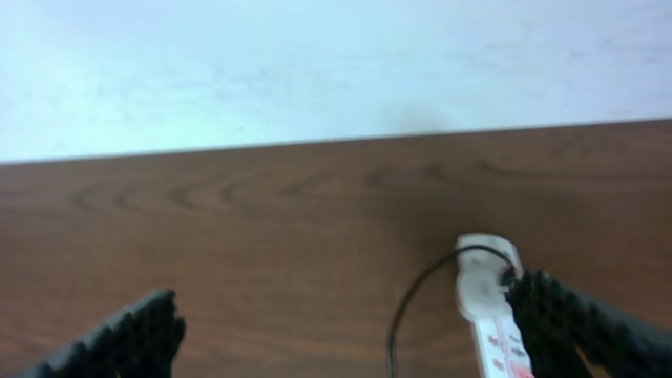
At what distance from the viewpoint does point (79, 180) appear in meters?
0.637

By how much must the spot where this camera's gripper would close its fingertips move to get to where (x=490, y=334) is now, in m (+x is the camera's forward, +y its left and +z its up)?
(0.267, -0.169, -0.122)

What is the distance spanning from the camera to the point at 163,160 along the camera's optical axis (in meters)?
0.635

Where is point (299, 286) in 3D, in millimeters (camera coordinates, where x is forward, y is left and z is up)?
(449, 44, -130)

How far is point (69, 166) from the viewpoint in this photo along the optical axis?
665 mm

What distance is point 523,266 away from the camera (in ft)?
1.395

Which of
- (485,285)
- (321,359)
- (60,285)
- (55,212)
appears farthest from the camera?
(55,212)

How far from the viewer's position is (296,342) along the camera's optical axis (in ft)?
1.334

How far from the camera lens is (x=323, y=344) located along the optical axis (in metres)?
0.401

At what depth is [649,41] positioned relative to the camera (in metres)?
0.436

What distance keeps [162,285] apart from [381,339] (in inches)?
12.26

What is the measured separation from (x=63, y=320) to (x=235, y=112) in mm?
385

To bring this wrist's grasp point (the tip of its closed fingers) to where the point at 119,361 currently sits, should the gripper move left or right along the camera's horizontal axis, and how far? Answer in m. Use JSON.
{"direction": "left", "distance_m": 0.045}

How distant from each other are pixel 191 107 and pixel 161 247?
227 mm

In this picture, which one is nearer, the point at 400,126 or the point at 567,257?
the point at 567,257

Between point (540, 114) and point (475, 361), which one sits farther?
point (540, 114)

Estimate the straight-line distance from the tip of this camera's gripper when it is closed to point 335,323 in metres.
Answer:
0.344

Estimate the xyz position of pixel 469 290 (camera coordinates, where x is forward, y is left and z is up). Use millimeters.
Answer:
(360, -145, -109)

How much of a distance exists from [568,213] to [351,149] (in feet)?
1.084

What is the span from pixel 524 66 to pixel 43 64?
0.704 m

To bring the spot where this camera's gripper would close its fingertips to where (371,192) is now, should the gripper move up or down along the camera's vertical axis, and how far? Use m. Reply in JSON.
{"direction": "up", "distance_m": 0.027}

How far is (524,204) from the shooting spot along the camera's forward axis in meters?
0.477

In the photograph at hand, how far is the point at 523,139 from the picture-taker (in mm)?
548

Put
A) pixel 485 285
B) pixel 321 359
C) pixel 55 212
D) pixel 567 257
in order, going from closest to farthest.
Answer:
pixel 485 285 < pixel 321 359 < pixel 567 257 < pixel 55 212

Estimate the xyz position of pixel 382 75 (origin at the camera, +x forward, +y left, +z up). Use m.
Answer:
(0.494, -0.072, 0.163)

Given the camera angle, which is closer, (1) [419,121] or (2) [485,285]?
(2) [485,285]

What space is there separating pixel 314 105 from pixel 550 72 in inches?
13.62
